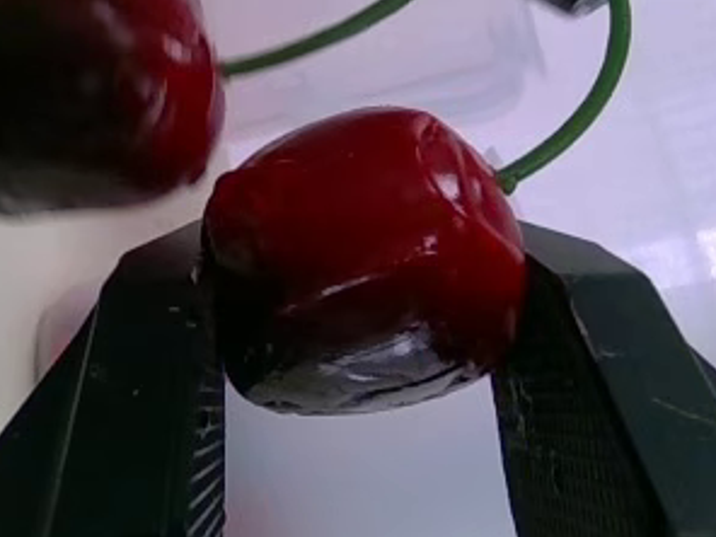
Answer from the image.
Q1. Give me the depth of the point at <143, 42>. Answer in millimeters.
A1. About 80 mm

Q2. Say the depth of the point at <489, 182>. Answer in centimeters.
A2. About 8.3 cm

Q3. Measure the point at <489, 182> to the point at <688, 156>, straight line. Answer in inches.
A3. About 26.6 in

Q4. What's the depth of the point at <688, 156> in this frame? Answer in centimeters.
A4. About 71.4 cm

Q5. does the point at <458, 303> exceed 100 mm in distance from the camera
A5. Nope

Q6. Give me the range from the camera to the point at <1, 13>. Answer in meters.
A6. About 0.077 m

